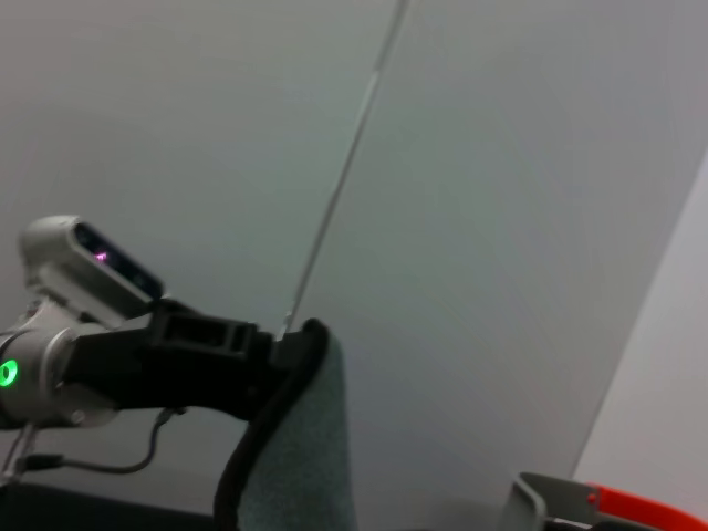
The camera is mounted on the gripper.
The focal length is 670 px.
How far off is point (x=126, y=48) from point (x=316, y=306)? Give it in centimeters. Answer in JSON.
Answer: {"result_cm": 29.6}
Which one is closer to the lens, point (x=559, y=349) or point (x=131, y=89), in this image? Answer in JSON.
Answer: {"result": "point (x=131, y=89)"}
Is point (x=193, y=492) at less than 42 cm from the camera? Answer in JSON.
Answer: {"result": false}
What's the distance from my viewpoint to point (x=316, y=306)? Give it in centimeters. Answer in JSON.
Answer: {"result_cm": 67.7}
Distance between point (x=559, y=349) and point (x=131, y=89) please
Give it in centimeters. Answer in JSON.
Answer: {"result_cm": 52.4}
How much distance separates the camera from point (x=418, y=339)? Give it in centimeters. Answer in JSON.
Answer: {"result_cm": 71.1}
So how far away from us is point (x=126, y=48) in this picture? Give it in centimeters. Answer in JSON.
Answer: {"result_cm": 59.7}
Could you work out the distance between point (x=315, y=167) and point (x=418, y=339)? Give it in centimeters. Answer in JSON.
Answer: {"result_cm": 21.1}
